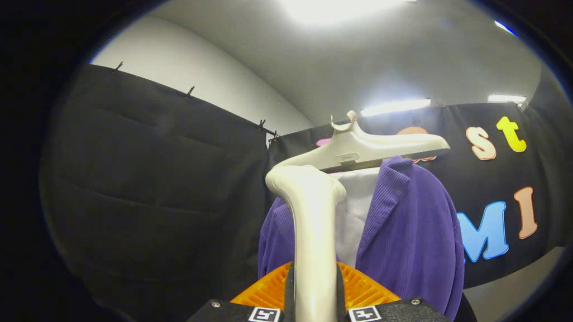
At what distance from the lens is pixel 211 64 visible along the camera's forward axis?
1662mm

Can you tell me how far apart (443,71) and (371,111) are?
1513 mm

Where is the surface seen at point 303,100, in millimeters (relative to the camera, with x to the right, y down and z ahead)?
(249, -1174, 2906)

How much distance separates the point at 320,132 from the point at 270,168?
0.399 meters

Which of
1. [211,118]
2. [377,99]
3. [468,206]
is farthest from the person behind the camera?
[377,99]

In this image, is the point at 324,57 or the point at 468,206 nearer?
the point at 468,206

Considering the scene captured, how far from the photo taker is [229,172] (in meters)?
0.924

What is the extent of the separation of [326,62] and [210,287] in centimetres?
271.9

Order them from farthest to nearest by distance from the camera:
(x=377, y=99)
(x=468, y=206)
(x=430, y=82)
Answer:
(x=377, y=99) → (x=430, y=82) → (x=468, y=206)

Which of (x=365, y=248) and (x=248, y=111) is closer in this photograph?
(x=365, y=248)

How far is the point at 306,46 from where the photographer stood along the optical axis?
5.986ft

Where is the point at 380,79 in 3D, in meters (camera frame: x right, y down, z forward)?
(1.260, -1.406, 2.147)

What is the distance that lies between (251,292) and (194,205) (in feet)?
2.386

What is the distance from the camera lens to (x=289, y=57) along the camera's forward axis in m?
2.040

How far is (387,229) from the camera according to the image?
0.202 metres

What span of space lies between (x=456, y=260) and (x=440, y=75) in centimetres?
288.7

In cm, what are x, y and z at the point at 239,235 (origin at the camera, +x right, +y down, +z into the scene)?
(-24.2, 40.3, 79.8)

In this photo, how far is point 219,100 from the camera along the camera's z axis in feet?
5.479

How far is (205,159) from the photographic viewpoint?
833mm

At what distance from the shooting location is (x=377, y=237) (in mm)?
205

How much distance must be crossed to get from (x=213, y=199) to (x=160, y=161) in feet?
1.052

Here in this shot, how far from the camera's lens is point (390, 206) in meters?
0.205
